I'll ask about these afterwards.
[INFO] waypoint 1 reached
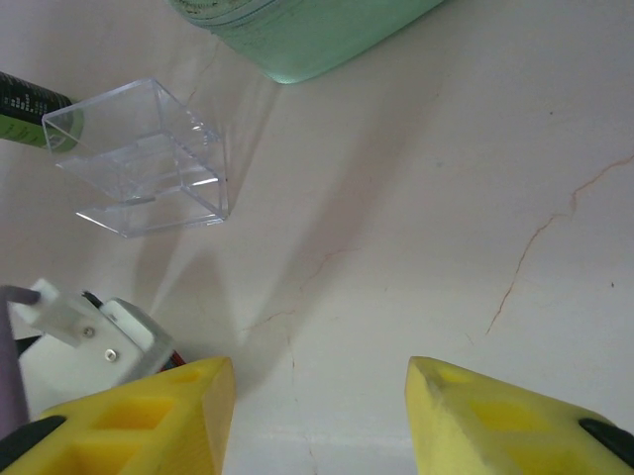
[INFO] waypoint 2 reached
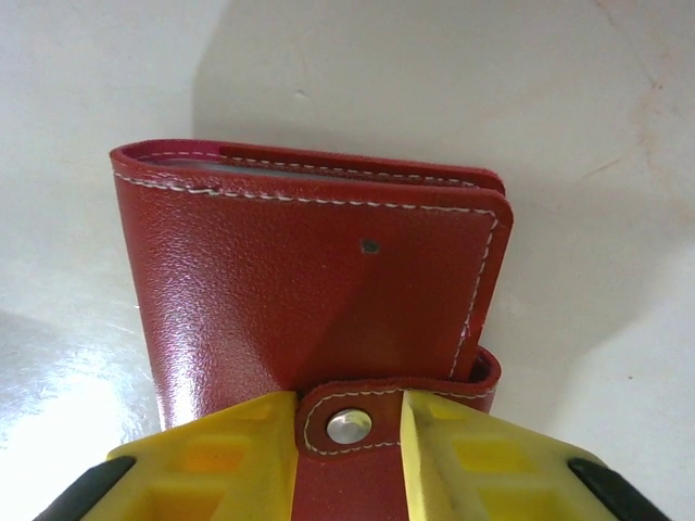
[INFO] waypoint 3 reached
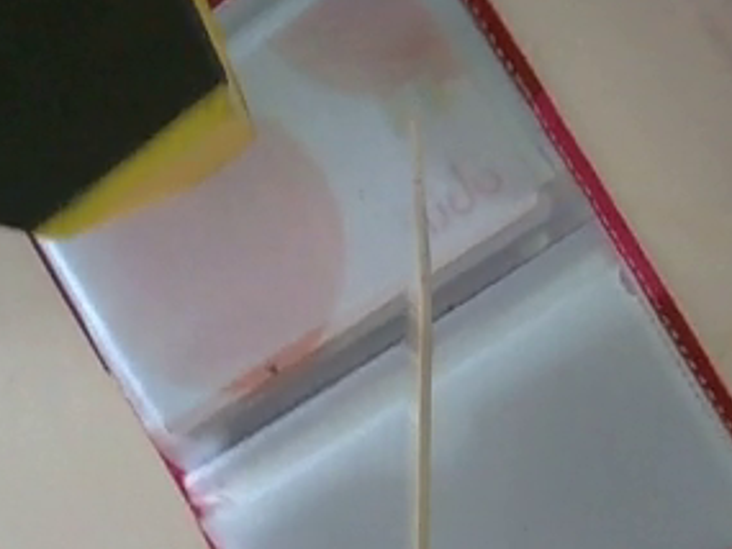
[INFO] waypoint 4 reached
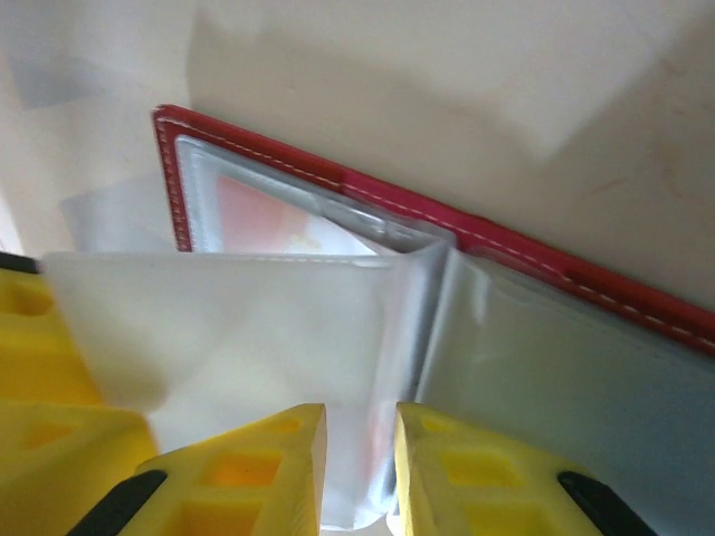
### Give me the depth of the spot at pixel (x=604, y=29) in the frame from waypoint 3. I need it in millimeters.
It's about 182 millimetres away.

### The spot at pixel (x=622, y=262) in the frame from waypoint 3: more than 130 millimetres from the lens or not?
Yes

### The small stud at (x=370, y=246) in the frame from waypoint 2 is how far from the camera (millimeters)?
It's about 74 millimetres away.

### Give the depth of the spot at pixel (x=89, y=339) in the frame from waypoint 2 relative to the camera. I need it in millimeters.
That's 121 millimetres.

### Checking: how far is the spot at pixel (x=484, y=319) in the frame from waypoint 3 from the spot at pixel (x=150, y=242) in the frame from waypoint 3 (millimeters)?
It's about 66 millimetres.

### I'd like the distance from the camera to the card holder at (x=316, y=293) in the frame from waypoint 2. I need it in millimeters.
It's 78 millimetres away.

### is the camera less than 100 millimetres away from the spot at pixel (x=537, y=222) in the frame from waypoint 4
Yes

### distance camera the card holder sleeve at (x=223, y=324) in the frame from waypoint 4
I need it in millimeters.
87 millimetres or so.

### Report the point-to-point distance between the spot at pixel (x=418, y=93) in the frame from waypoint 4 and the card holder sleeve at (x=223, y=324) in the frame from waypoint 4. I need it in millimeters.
That's roughly 56 millimetres.

